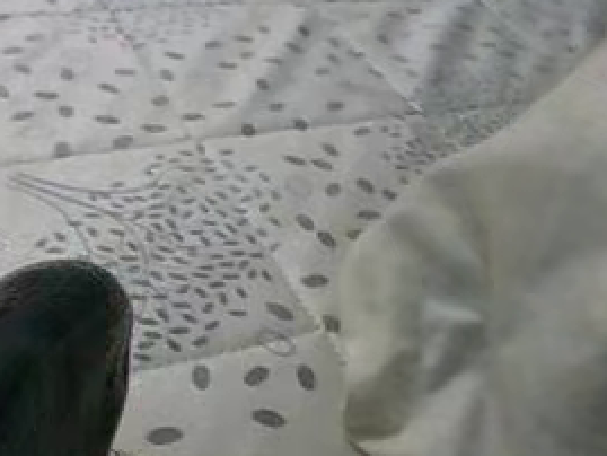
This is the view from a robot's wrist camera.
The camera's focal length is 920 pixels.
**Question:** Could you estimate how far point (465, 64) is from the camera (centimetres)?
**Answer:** 42.2 cm.

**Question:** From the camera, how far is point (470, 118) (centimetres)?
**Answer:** 38.4 cm.

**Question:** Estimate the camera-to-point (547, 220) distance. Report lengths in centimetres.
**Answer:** 21.6 cm.

